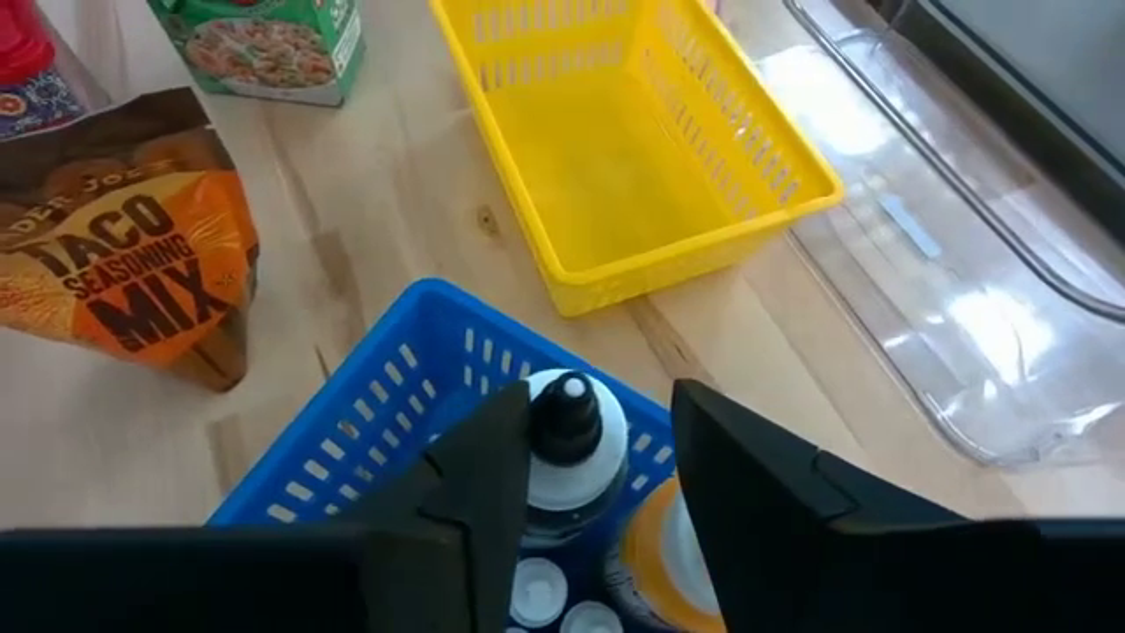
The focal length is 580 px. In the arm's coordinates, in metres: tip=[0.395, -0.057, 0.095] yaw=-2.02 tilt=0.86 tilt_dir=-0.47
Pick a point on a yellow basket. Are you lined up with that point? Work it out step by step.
Yellow basket: at (616, 148)
Spot straight below the gripper: (612, 415)
Offset right in the picture ~ 0.019 m
Offset up in the picture ~ 0.167 m
Picture right, in the arm's axes = (cos(yaw), sin(yaw)) = (cos(-2.02), sin(-2.02)) = (-0.434, -0.901)
Picture up, in the arm's axes = (-sin(yaw), cos(yaw)) = (0.901, -0.434)
Move = offset right * picture right + offset up * picture up = 0.019 * (-0.434, -0.901) + 0.167 * (0.901, -0.434) = (0.142, -0.090) m
New position = tip + move = (0.395, -0.057) + (0.142, -0.090) = (0.537, -0.147) m
Length of the move = sqrt(0.142**2 + (-0.090)**2) = 0.168 m
Lined up (within 0.02 m)? 0.168 >= 0.02, so no
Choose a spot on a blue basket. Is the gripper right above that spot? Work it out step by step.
Blue basket: at (354, 431)
Spot straight below the gripper: (612, 415)
Offset right in the picture ~ -0.070 m
Offset up in the picture ~ 0.015 m (measured parallel to the ground, though from here the point appears below the landing spot)
Picture right, in the arm's axes = (cos(yaw), sin(yaw)) = (cos(-2.02), sin(-2.02)) = (-0.434, -0.901)
Picture up, in the arm's axes = (-sin(yaw), cos(yaw)) = (0.901, -0.434)
Move = offset right * picture right + offset up * picture up = -0.070 * (-0.434, -0.901) + 0.015 * (0.901, -0.434) = (0.044, 0.057) m
New position = tip + move = (0.395, -0.057) + (0.044, 0.057) = (0.439, 0.000) m
Length of the move = sqrt(0.044**2 + 0.057**2) = 0.072 m
Lined up (within 0.02 m)? 0.072 >= 0.02, so no
